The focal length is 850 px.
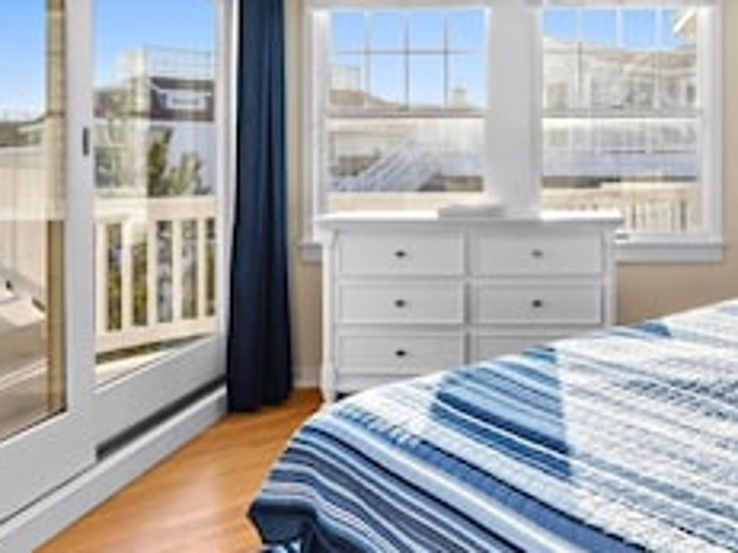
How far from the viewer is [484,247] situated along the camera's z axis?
387 centimetres

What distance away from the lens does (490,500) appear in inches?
57.8

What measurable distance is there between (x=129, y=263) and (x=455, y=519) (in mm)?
2520

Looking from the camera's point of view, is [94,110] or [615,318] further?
[615,318]

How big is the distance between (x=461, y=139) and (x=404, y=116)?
1.05 ft

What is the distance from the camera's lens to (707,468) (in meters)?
1.42

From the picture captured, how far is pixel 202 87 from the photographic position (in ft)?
13.5

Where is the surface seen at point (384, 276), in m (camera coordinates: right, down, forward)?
(0.11, -0.02, 3.99)

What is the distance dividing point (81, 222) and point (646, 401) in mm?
2141

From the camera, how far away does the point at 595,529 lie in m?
1.29

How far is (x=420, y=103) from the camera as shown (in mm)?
4373

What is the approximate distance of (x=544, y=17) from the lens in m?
4.13

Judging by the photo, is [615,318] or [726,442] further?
[615,318]

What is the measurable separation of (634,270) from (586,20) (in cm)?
131

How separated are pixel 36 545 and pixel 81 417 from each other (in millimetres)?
427

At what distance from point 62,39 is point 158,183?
0.90 metres

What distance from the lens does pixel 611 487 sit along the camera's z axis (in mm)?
1400

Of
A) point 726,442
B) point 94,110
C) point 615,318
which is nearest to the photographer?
point 726,442

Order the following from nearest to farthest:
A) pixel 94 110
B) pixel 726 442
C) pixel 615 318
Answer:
pixel 726 442
pixel 94 110
pixel 615 318

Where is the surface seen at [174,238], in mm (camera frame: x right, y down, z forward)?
(-791, -200, 4008)

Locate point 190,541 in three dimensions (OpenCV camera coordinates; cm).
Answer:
(-50, 80, 298)

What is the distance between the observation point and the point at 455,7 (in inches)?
165
